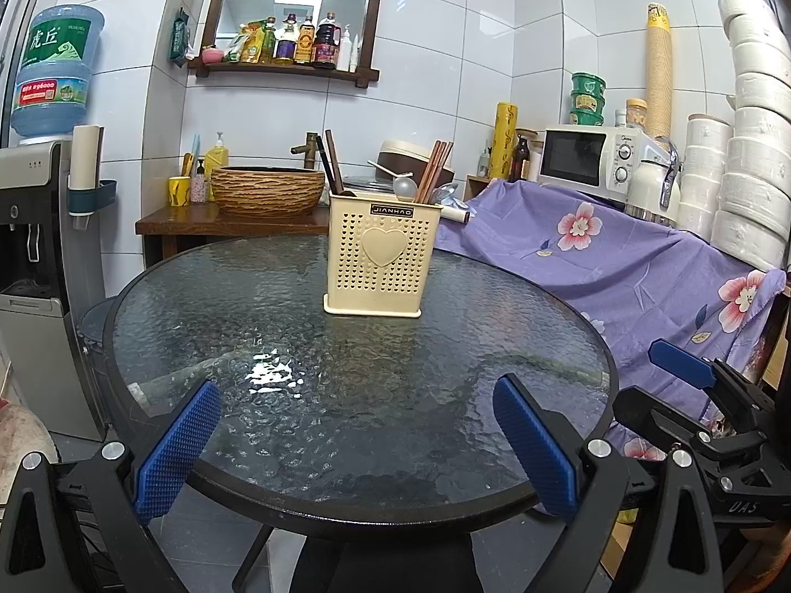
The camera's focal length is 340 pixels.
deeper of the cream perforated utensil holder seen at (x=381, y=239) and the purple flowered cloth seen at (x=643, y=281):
the purple flowered cloth
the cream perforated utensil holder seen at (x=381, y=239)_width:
5.2 inches
